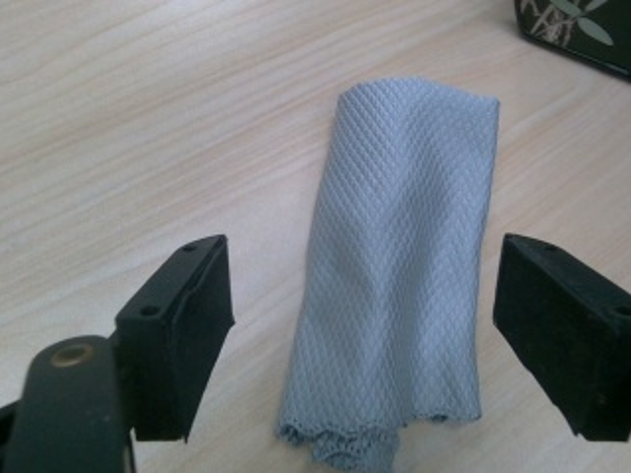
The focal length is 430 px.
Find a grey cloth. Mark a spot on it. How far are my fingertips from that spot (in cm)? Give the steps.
Where the fingertips would meet: at (358, 265), depth: about 11.4 cm
Grey cloth: at (383, 373), depth: about 13.5 cm
Forward = object depth - fingertip depth = 13.5 - 11.4 = 2.1 cm
Right of the fingertips: about 1.0 cm
Down from the fingertips: about 3.6 cm
Total distance = sqrt(forward^2 + right^2 + down^2) = sqrt(2.1^2 + 1.0^2 + 3.6^2) = 4.3 cm
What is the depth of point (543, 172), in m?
0.197
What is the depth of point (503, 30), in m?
0.219
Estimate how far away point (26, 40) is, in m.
0.185
